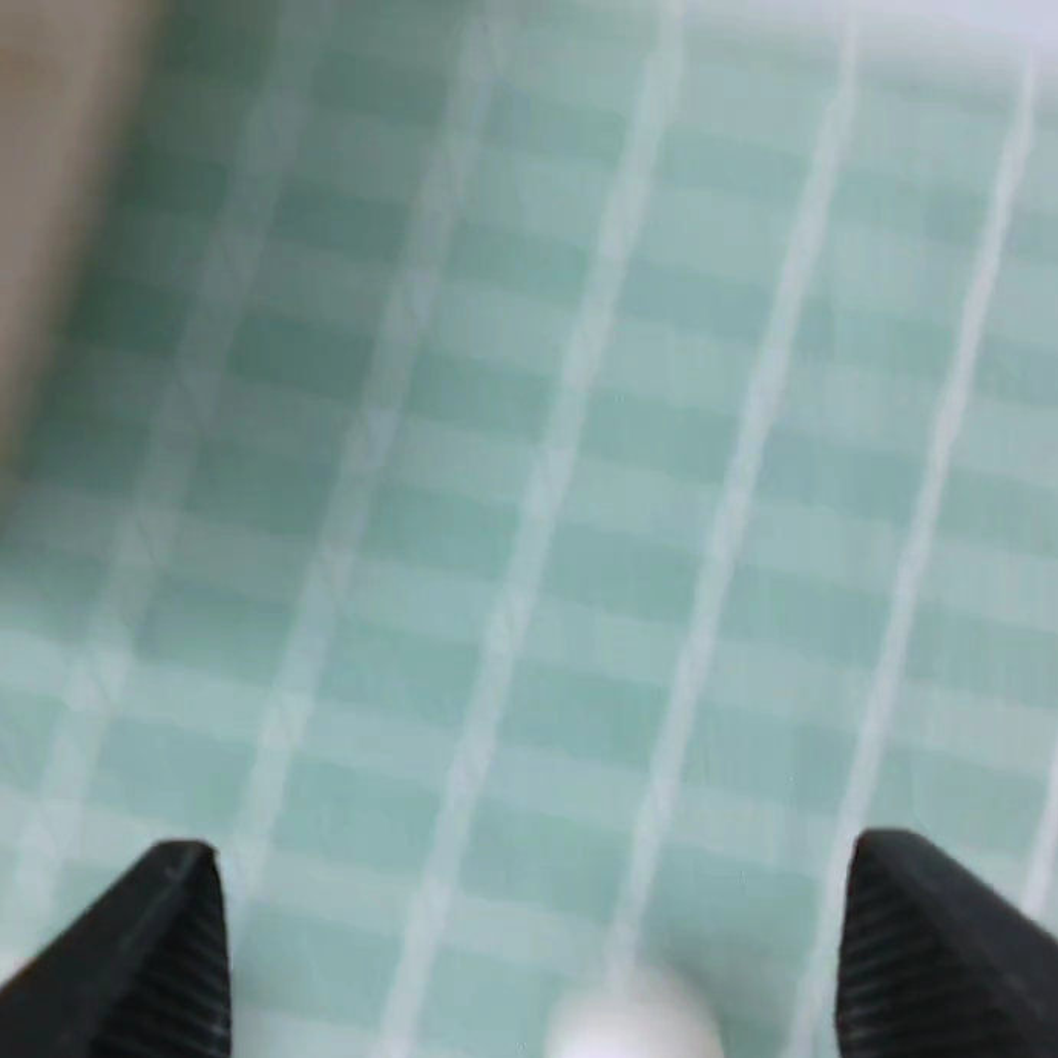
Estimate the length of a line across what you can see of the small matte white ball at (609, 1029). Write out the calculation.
True size: about 4.3 cm
Edges: (548, 1029), (721, 1029)
Size in pixels = 721 - 548 = 173 px
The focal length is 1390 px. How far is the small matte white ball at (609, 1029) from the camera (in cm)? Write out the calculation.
Depth = focal length * true size / size in pixels = 1390 * 4.3 / 173 = 34.5 cm
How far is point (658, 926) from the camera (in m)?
0.349
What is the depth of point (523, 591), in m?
0.360
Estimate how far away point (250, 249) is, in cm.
37.2
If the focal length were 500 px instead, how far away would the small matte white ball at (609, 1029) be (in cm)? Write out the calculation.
Depth = focal length * true size / size in pixels = 500 * 4.3 / 173 = 12.4 cm
